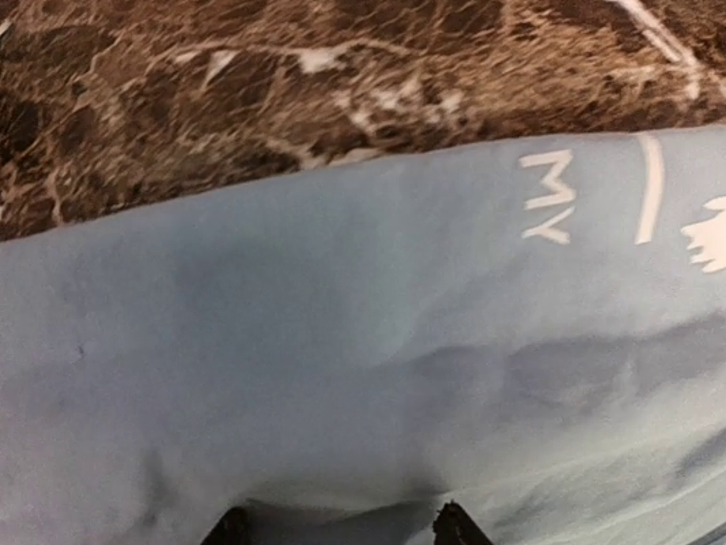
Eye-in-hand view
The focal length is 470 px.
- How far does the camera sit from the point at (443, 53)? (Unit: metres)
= 0.104
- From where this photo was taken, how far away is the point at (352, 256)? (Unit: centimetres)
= 9.1
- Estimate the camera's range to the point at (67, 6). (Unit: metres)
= 0.093
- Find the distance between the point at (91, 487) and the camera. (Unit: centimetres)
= 8.5
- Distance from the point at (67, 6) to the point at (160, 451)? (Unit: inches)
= 4.5
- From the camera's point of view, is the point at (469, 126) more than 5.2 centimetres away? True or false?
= True
